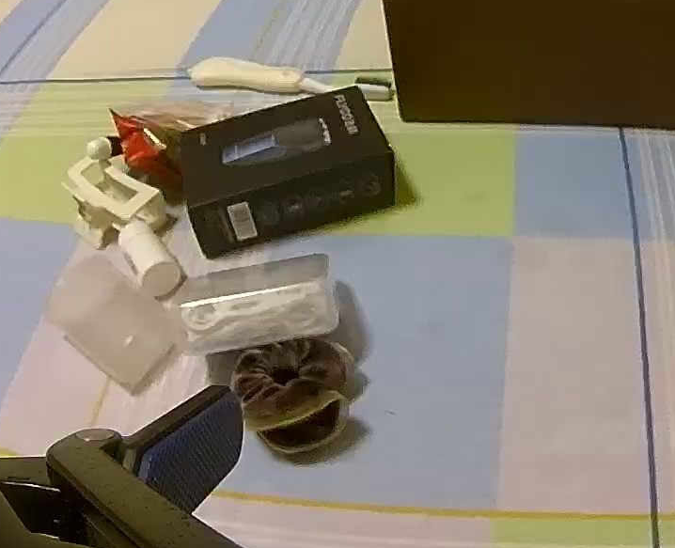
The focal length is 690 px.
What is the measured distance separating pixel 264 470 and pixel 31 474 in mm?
268

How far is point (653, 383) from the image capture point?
0.337 metres

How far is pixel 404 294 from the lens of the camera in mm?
403

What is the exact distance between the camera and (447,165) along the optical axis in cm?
46.5

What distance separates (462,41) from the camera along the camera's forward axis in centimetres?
43.4

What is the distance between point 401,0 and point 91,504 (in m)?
0.399

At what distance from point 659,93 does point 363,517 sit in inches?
13.09

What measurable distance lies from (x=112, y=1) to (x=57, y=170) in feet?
0.884

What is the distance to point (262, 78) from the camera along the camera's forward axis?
1.802 ft

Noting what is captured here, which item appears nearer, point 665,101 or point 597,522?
point 597,522

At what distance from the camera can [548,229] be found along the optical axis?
0.415 metres

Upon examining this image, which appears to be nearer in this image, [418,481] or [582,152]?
[418,481]

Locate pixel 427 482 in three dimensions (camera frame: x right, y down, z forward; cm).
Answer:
(4.1, 10.1, 32.9)

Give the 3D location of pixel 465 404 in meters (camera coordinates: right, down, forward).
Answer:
(0.064, 0.067, 0.352)

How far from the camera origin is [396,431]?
34.9 cm

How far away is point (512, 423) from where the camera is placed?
1.117 feet

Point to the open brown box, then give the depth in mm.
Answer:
[570, 45], 417 mm

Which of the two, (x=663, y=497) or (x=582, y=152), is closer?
(x=663, y=497)
